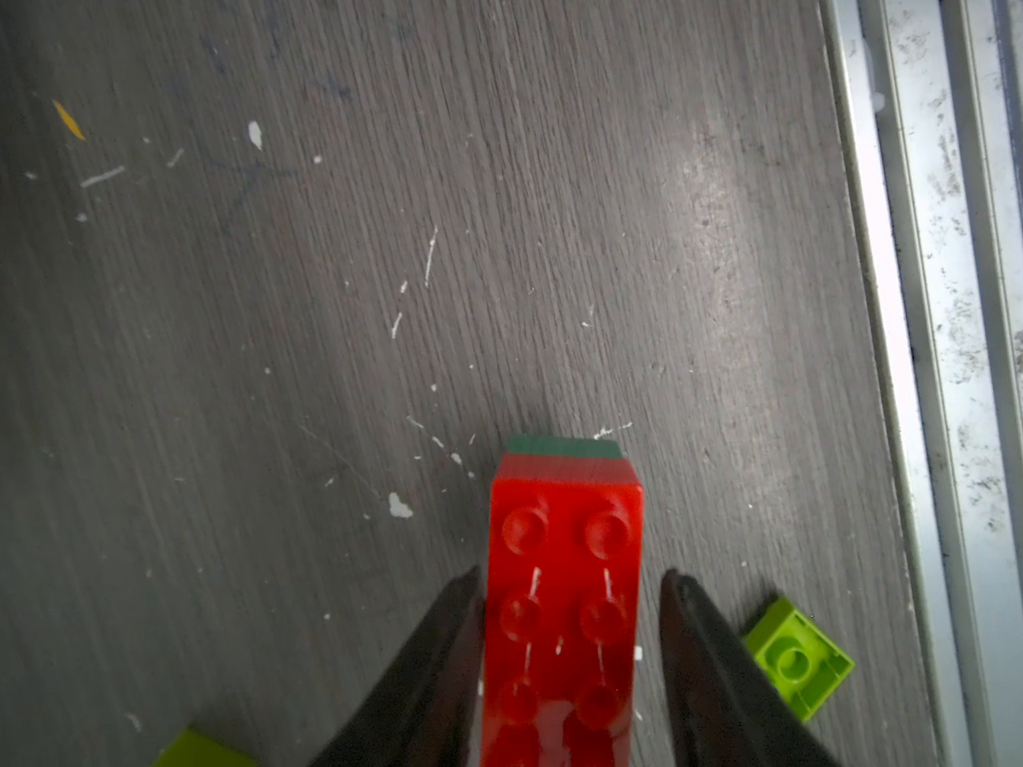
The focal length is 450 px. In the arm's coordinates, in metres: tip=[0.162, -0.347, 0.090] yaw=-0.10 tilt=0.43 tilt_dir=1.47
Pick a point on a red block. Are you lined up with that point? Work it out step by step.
Red block: pixel (567, 509)
Going straight down, the gripper lands at: (564, 605)
Gap right in the image ~ 0.001 m
Gap up in the image ~ 0.022 m
Image right, in the arm's axes = (cos(yaw), sin(yaw)) = (cos(-0.10), sin(-0.10)) = (0.995, -0.100)
Image up, in the arm's axes = (-sin(yaw), cos(yaw)) = (0.100, 0.995)
Move = gap right * image right + gap up * image up = 0.001 * (0.995, -0.100) + 0.022 * (0.100, 0.995) = (0.003, 0.022) m
Goal = tip + move = (0.162, -0.347) + (0.003, 0.022) = (0.165, -0.325) m
Distance to move = sqrt(0.003**2 + 0.022**2) = 0.022 m
Lined up (within 0.02 m)? 0.022 >= 0.02, so no
